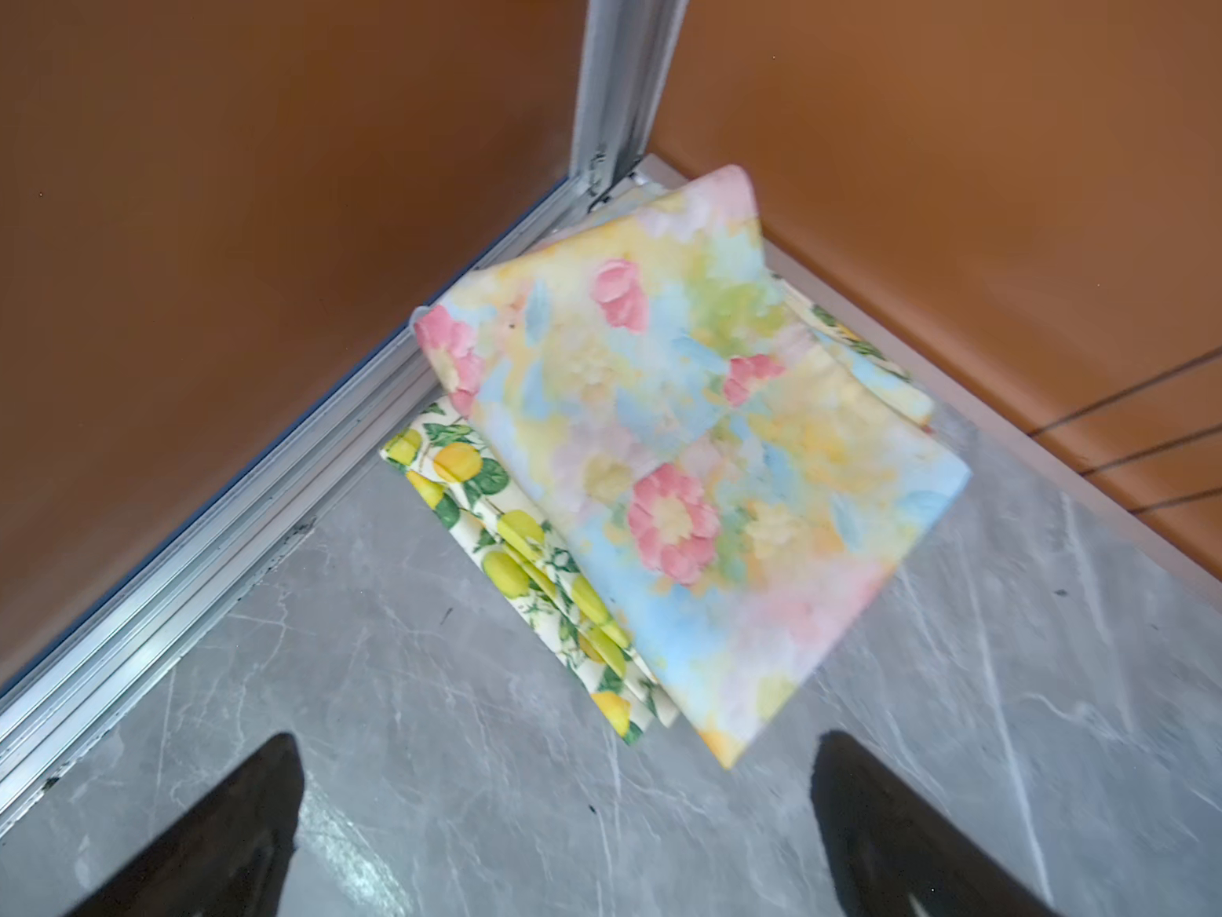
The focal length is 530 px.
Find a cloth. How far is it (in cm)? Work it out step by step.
Pixel: (739, 492)
Edges: (561, 241), (849, 623)
Apparent size = √((849 − 561)² + (623 − 241)²) = 478 px
Physical size ≈ 20.3 cm
Depth = focal length × physical size / apparent size = 530 × 20.3 / 478 = 22.5 cm
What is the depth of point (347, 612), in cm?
25.0
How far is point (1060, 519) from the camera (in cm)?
30.3
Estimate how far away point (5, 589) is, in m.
0.198
